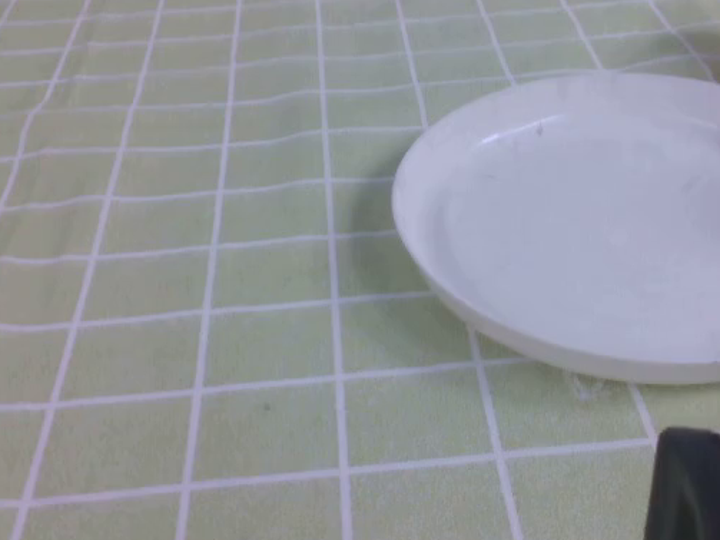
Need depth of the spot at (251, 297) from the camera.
roughly 32.9 centimetres
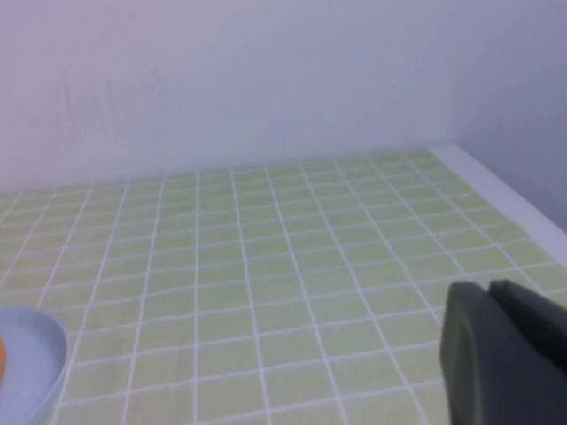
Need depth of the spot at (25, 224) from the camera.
roughly 61.4 centimetres
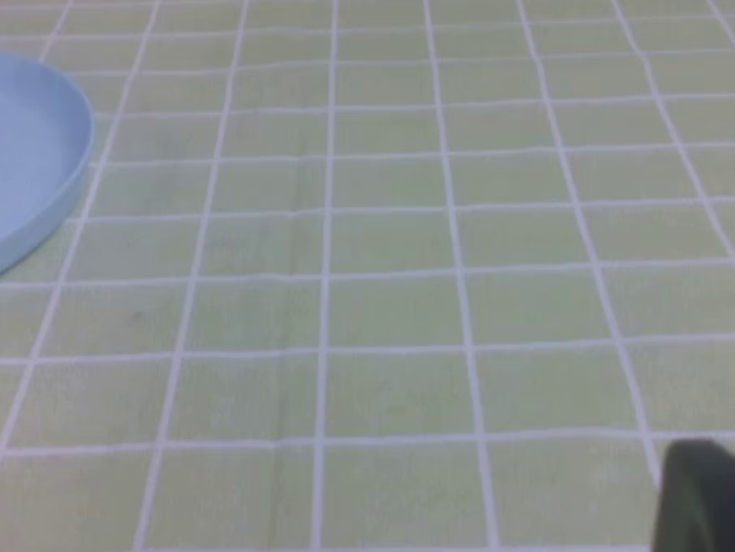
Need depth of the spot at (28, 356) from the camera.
roughly 31.5 centimetres
